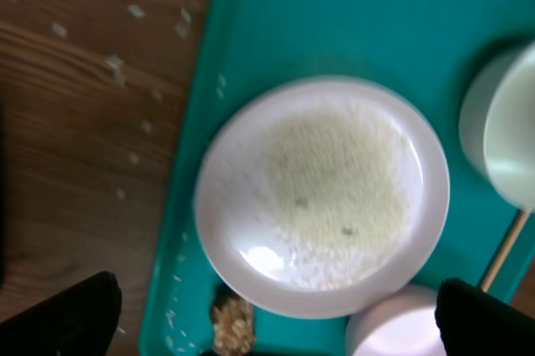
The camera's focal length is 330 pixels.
<question>Project the fingertip-to-large plate seen at (325, 197) vector onto the approach axis: how long is it? A rough figure will do.</question>
<answer>About 14 cm along the axis.</answer>
<question>Please report the left/right offset of the large plate seen at (325, 197) from the gripper. A rough figure will do.</question>
<answer>Around 3 cm to the right.</answer>
